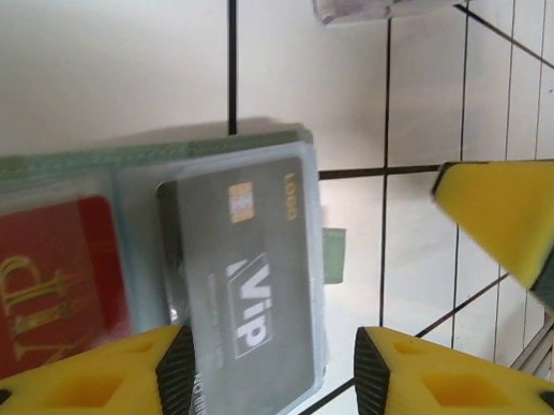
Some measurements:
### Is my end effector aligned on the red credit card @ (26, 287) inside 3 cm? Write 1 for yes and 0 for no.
0

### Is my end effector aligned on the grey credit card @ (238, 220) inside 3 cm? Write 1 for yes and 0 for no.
1

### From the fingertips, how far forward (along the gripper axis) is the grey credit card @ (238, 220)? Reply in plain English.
In the gripper's forward direction, the gap from the tips to the grey credit card @ (238, 220) measures 0.041 m.

